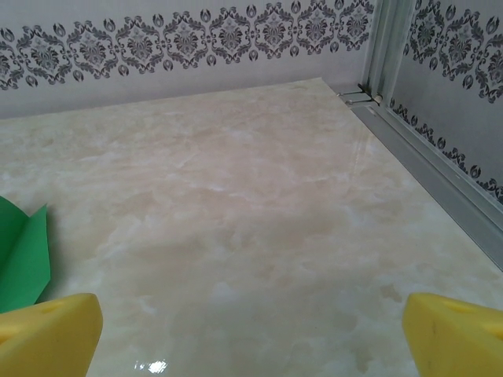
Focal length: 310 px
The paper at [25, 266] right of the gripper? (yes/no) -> no
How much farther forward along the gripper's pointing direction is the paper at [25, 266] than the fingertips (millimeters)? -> Still 102 millimeters.
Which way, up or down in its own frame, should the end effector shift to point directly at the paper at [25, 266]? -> It's down.
